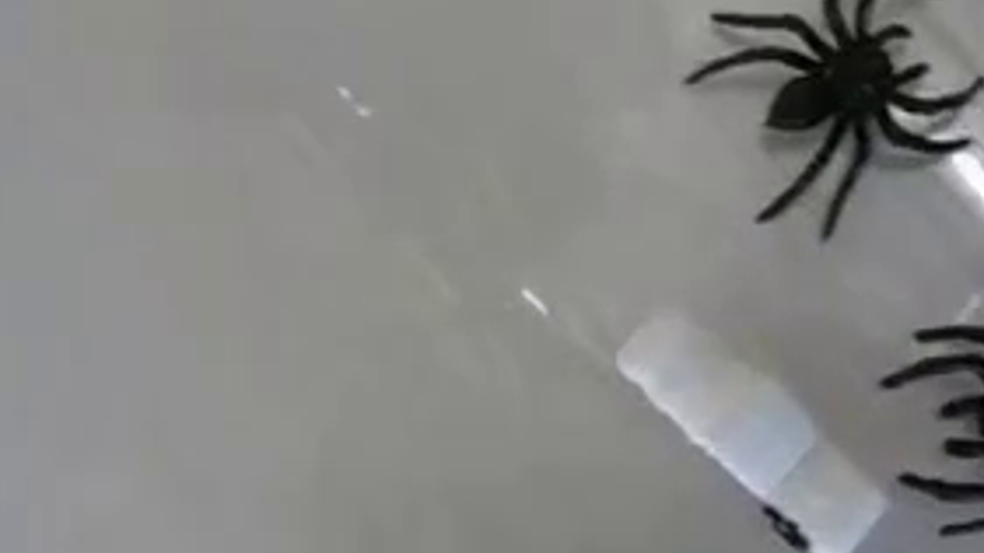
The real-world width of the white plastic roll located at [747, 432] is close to 1.2 centimeters.
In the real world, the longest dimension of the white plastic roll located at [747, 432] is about 3.7 centimeters.
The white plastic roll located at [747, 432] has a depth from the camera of 13.7 centimeters.
